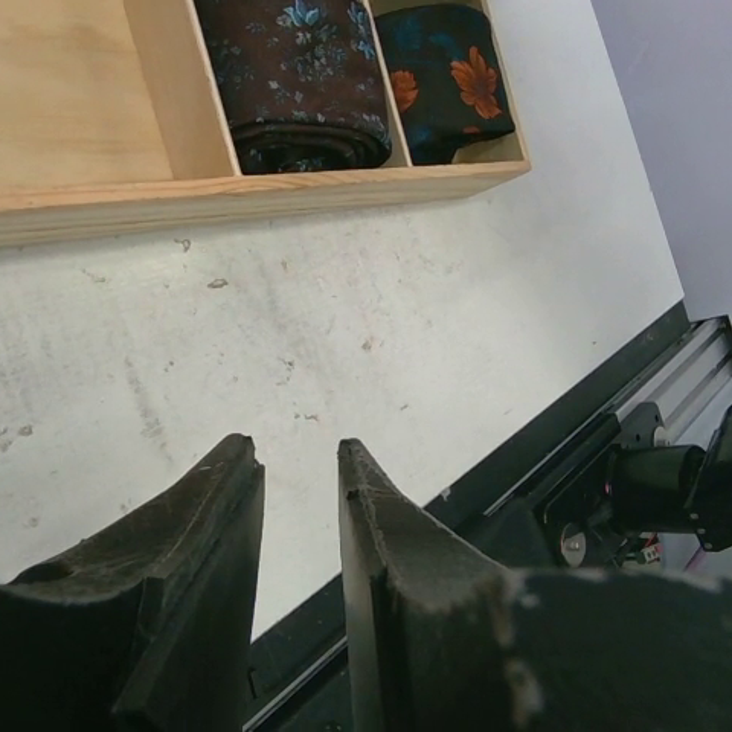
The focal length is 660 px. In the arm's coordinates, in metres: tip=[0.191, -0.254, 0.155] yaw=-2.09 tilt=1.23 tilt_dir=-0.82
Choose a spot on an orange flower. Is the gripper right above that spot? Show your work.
Orange flower: pixel (476, 77)
Going straight down, the gripper lands at: (73, 482)
Offset right in the picture ≈ 0.173 m
Offset up in the picture ≈ 0.226 m
Picture right, in the arm's axes = (cos(yaw), sin(yaw)) = (cos(-2.09), sin(-2.09)) = (-0.496, -0.868)
Picture up, in the arm's axes = (-sin(yaw), cos(yaw)) = (0.868, -0.496)
Move = offset right · picture right + offset up · picture up = 0.173 · (-0.496, -0.868) + 0.226 · (0.868, -0.496) = (0.110, -0.262) m
Goal = tip + move = (0.191, -0.254) + (0.110, -0.262) = (0.301, -0.516) m
Length of the move = √(0.110² + (-0.262)²) = 0.284 m
Lined up (within 0.02 m)? 0.284 ≥ 0.02, so no
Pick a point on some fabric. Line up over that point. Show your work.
Fabric: pixel (292, 46)
Going straight down, the gripper lands at: (73, 482)
Offset right in the picture ≈ 0.050 m
Offset up in the picture ≈ 0.182 m
Picture right, in the arm's axes = (cos(yaw), sin(yaw)) = (cos(-2.09), sin(-2.09)) = (-0.496, -0.868)
Picture up, in the arm's axes = (-sin(yaw), cos(yaw)) = (0.868, -0.496)
Move = offset right · picture right + offset up · picture up = 0.050 · (-0.496, -0.868) + 0.182 · (0.868, -0.496) = (0.133, -0.134) m
Goal = tip + move = (0.191, -0.254) + (0.133, -0.134) = (0.324, -0.388) m
Length of the move = √(0.133² + (-0.134)²) = 0.189 m
Already lined up (within 0.02 m)? 0.189 ≥ 0.02, so no
